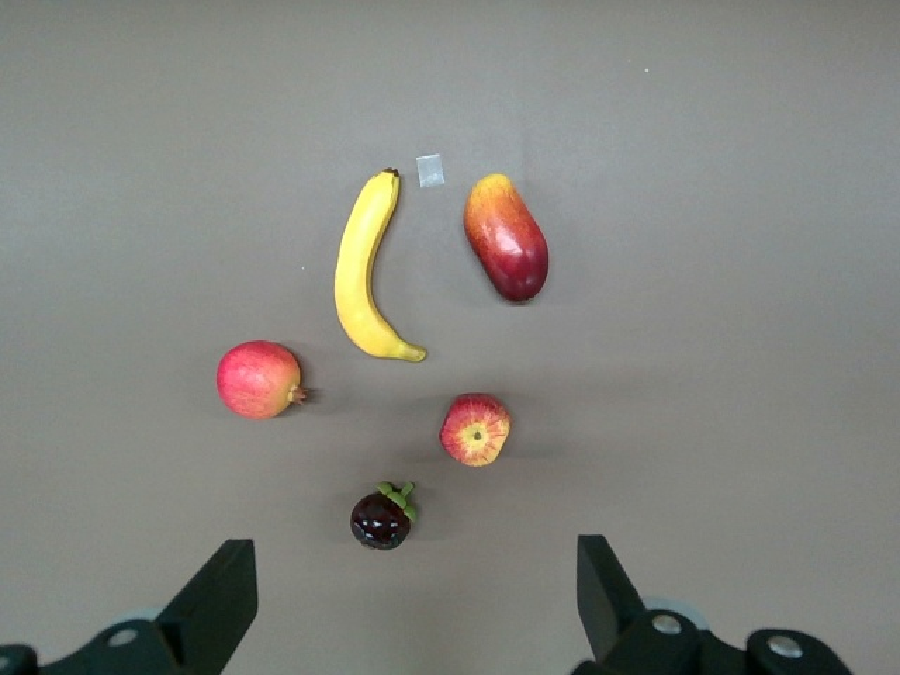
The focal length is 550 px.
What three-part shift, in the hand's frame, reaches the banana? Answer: Left: 7.5 centimeters, up: 4.3 centimeters and forward: 37.6 centimeters.
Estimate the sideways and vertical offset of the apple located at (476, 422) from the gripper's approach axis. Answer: Right: 3.0 centimeters and down: 4.3 centimeters.
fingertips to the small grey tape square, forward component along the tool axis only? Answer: 39.4 centimeters.
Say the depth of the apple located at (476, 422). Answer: 51.4 centimeters.
